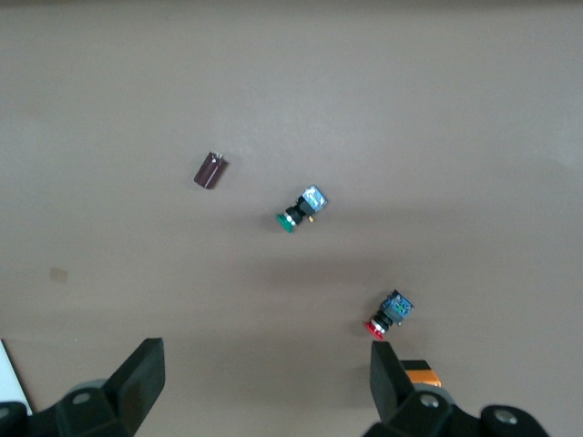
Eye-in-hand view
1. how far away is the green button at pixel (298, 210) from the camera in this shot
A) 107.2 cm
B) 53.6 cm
B) 53.6 cm
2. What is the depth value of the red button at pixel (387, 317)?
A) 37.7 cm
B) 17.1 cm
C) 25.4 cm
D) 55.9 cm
D) 55.9 cm
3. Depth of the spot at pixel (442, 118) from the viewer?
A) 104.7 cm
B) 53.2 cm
B) 53.2 cm
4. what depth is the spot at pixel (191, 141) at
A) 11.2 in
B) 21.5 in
B) 21.5 in
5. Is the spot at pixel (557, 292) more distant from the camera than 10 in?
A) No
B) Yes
B) Yes
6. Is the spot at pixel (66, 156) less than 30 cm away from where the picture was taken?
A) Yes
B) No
B) No
